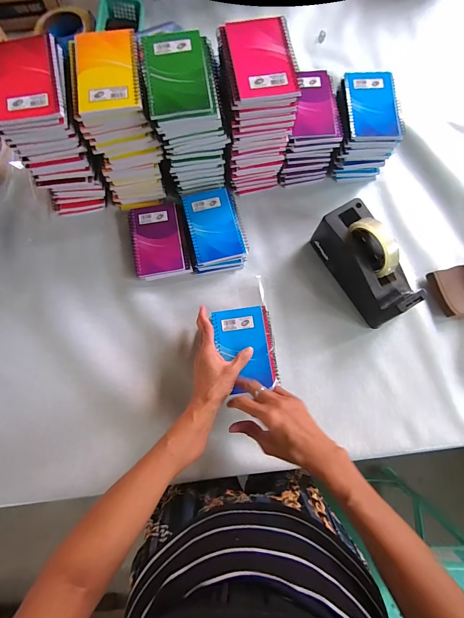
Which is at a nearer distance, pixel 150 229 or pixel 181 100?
pixel 181 100

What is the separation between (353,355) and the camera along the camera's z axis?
0.543 meters

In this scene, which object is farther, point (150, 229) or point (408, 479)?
point (408, 479)

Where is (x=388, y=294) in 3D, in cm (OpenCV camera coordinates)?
(25.1, -2.4, 49.2)

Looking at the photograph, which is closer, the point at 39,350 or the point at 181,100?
the point at 181,100

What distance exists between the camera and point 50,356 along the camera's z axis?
1.763 ft

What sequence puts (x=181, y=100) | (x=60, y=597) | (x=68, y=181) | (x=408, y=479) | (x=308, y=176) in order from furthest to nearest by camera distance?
(x=408, y=479) → (x=308, y=176) → (x=68, y=181) → (x=181, y=100) → (x=60, y=597)

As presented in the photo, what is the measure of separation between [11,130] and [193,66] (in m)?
0.258

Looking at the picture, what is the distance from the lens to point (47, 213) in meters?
0.587

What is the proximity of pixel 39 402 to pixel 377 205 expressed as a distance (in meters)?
0.726

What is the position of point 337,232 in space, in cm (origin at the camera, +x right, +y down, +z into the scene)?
(17.0, -12.4, 49.5)

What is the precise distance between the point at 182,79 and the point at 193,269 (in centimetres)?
27.6

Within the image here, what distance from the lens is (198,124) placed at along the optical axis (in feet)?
1.378

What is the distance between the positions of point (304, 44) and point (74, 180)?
24.02 inches

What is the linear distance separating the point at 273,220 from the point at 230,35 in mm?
285

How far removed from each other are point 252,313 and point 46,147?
386 mm

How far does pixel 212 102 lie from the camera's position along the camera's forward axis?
40.1 cm

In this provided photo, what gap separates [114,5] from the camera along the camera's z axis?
2.198 ft

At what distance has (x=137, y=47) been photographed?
42.5 centimetres

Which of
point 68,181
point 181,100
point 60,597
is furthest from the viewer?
point 68,181

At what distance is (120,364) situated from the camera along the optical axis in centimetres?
53.0

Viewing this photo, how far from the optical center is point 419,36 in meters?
0.733

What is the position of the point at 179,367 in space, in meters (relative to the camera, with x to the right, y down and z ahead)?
(-0.090, 0.100, 0.522)
